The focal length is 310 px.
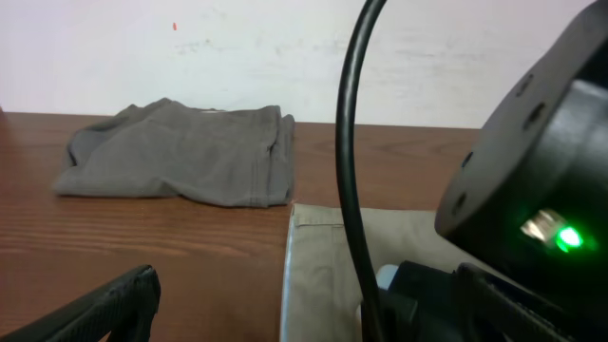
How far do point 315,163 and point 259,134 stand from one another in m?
0.097

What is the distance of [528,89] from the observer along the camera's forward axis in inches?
3.19

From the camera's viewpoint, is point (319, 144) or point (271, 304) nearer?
point (271, 304)

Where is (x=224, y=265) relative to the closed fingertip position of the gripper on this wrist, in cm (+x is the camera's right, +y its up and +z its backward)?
(-8.0, -6.0, -21.0)

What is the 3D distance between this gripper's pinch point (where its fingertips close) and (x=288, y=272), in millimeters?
217

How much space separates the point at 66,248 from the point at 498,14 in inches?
27.29

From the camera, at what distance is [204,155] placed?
422mm

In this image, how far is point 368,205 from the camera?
398 millimetres

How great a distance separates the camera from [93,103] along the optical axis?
0.576 metres

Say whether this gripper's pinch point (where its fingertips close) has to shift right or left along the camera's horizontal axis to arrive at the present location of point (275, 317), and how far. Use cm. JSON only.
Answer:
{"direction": "left", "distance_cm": 2.5}

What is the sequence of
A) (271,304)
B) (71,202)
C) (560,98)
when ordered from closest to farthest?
1. (560,98)
2. (271,304)
3. (71,202)

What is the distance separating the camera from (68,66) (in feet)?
1.772

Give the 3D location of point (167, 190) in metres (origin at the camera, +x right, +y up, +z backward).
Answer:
(-0.171, -0.024, -0.379)

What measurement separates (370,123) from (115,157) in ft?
1.435

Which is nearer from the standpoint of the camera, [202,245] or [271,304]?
[271,304]

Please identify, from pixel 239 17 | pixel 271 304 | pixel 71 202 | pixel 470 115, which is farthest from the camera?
pixel 470 115

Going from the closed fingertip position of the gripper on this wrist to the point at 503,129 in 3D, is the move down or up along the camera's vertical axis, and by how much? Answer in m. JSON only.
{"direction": "up", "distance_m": 0.045}

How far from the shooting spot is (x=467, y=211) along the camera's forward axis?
75 mm

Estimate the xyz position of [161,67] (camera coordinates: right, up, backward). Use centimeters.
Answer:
(-25.7, 18.4, -54.5)

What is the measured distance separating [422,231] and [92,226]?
37.3 cm

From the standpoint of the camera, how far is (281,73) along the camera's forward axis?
21.88 inches

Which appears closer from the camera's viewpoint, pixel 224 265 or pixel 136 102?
pixel 224 265

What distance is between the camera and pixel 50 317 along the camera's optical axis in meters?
0.061

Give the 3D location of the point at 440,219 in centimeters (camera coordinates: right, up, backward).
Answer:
(4.0, -1.4, -9.1)

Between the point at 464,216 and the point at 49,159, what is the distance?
1.839 feet

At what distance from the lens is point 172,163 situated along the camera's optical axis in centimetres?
39.8
